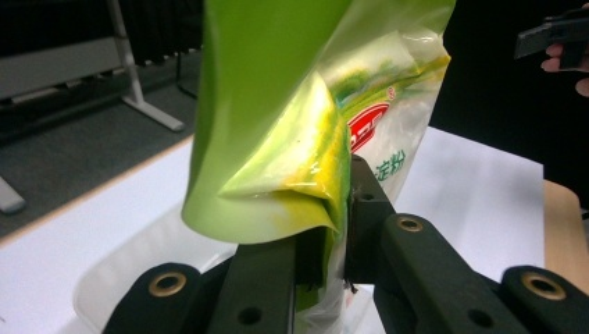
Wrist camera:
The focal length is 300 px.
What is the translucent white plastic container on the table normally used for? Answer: Holding or storing things
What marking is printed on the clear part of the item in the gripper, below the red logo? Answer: There are green Chinese characters printed there.
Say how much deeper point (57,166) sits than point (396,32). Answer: 1.218 metres.
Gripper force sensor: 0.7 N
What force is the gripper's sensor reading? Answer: The gripper's force sensor reads 0.7 N.
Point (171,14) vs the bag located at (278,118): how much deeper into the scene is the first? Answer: 1.993 metres.
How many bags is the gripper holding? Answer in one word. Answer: One
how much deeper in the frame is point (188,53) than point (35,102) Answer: 0.715 metres.
